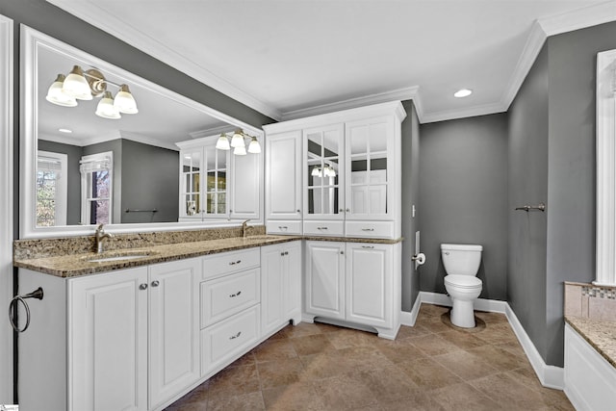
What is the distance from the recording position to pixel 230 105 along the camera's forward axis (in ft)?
9.48

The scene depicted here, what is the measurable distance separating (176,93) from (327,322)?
2.58 meters

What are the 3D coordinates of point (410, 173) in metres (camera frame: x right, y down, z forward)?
(1.07, -0.33, 2.96)

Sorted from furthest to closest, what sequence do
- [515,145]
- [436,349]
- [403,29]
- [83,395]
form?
1. [515,145]
2. [436,349]
3. [403,29]
4. [83,395]

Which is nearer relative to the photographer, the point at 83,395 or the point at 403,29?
the point at 83,395

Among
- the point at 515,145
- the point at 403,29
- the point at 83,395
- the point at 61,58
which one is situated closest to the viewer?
the point at 83,395

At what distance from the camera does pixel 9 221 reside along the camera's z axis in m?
1.44

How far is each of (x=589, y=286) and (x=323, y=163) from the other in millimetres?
2233

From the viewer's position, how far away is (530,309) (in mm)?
2309

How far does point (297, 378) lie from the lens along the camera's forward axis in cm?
202

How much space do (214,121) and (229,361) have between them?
205cm

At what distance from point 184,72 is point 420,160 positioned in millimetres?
2863

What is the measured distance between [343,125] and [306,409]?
2.40 meters

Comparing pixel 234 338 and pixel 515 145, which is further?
pixel 515 145

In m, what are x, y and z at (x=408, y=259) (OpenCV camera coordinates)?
(1.06, 0.57, 3.01)

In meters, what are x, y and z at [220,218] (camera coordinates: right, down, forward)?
(-0.86, 0.13, 2.83)

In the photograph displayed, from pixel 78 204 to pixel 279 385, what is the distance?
1754 mm

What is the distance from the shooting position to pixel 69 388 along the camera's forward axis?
1.22 metres

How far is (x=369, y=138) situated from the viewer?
2.79 m

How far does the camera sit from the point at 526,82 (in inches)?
96.7

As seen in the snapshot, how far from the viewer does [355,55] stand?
7.51 feet

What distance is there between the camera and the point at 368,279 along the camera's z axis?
2.72m

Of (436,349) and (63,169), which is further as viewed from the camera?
(436,349)
